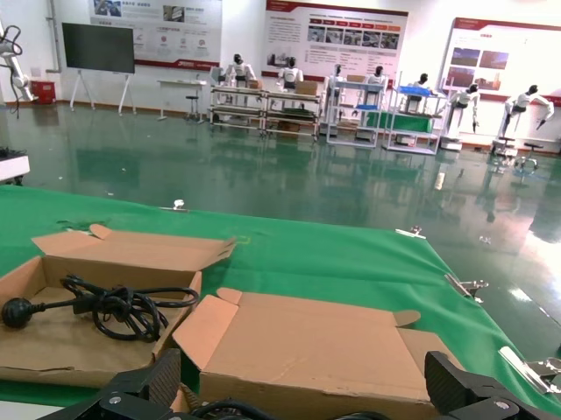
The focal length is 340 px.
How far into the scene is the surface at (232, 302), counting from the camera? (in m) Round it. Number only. 0.5
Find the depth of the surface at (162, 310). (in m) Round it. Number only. 0.5
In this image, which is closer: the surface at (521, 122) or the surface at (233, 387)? surface at (233, 387)
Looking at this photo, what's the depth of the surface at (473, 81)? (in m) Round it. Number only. 5.7
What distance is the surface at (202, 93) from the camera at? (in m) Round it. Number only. 5.9
